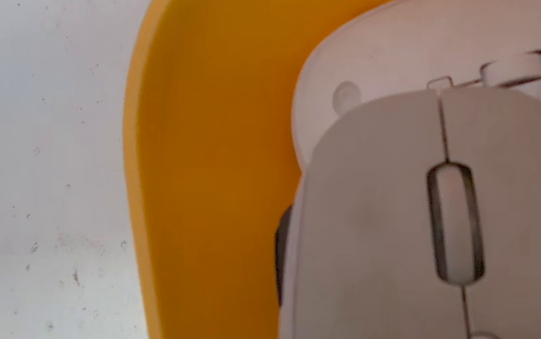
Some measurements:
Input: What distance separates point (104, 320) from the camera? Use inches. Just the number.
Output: 10.1
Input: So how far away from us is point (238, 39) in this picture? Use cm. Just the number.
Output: 12.9
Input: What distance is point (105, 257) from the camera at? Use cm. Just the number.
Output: 25.4
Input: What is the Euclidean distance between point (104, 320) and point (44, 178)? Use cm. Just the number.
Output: 7.7
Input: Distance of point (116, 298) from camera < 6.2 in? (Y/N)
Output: N
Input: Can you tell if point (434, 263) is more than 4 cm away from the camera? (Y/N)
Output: Y
